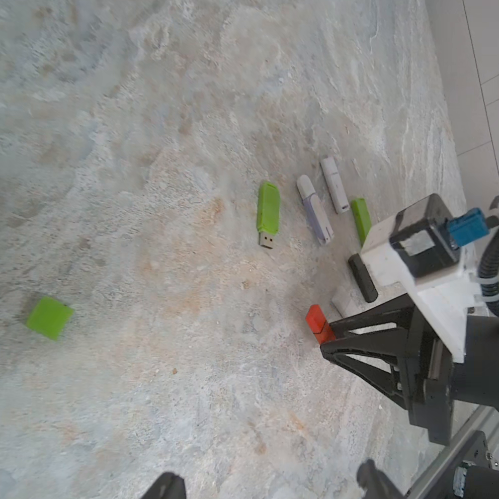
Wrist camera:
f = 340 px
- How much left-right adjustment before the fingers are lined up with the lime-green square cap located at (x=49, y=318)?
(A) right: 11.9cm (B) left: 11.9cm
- B
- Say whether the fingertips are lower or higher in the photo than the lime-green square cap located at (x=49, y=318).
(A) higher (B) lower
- B
